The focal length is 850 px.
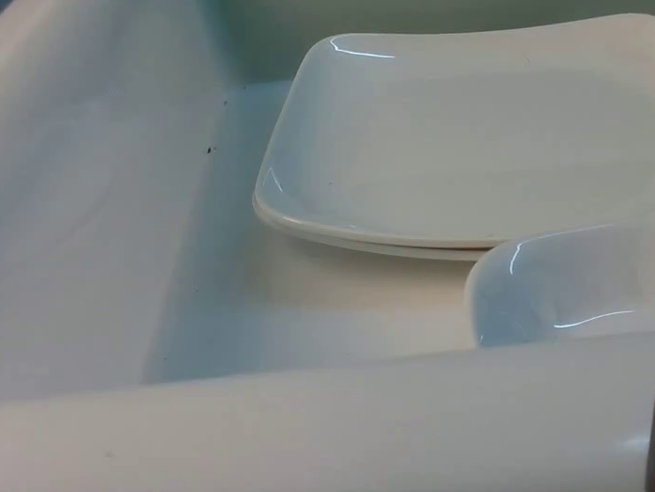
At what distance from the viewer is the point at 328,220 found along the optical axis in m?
0.42

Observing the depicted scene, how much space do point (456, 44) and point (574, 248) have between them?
260 mm

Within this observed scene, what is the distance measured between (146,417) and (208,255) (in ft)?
0.93

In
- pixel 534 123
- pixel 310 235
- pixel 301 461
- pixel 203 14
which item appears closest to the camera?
pixel 301 461

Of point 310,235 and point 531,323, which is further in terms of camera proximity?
point 310,235

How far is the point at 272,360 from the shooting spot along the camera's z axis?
361 mm

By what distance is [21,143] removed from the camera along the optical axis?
1.045ft

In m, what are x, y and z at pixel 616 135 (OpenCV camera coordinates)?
(0.158, -0.060, 0.453)

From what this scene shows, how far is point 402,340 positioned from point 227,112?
0.894 ft

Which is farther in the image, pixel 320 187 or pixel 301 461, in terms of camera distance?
pixel 320 187

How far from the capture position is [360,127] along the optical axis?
0.50 metres

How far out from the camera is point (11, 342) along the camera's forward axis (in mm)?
298

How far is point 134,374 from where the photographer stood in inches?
14.63

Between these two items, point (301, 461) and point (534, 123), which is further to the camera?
point (534, 123)

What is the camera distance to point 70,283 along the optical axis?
34.7cm

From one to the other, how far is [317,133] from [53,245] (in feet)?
0.65

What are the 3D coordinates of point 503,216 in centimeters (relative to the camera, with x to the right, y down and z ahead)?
(8.7, -1.4, 41.3)

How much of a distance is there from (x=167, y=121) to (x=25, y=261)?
187 mm

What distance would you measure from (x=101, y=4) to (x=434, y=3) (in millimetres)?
243

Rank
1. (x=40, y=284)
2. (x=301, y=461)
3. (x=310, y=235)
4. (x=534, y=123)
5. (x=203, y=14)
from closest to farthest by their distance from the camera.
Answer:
(x=301, y=461), (x=40, y=284), (x=310, y=235), (x=534, y=123), (x=203, y=14)

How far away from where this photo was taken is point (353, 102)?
52.4 cm

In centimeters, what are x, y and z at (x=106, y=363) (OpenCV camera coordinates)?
(-9.1, 4.9, 36.5)

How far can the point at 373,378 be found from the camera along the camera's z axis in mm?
158
